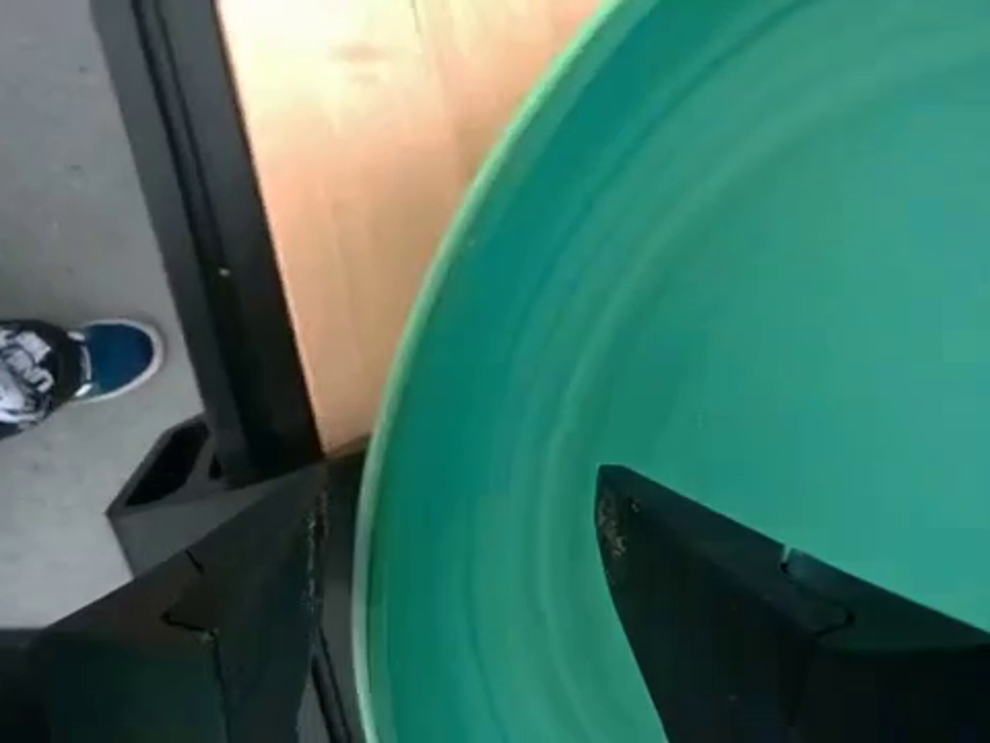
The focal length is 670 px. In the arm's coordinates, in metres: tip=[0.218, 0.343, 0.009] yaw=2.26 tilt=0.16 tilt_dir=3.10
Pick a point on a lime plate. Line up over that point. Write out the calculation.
Lime plate: pixel (747, 308)
Spot straight below the gripper: (462, 464)
Offset right in the image ≈ 0.058 m
Offset up in the image ≈ 0.026 m
Image right, in the arm's axes = (cos(yaw), sin(yaw)) = (cos(2.26), sin(2.26)) = (-0.636, 0.772)
Image up, in the arm's axes = (-sin(yaw), cos(yaw)) = (-0.772, -0.636)
Move = offset right × image right + offset up × image up = 0.058 × (-0.636, 0.772) + 0.026 × (-0.772, -0.636) = (-0.057, 0.028) m
Target = tip + move = (0.218, 0.343) + (-0.057, 0.028) = (0.161, 0.371) m
Distance to move = √((-0.057)² + 0.028²) = 0.064 m
Already lined up (within 0.02 m)? 0.064 ≥ 0.02, so no
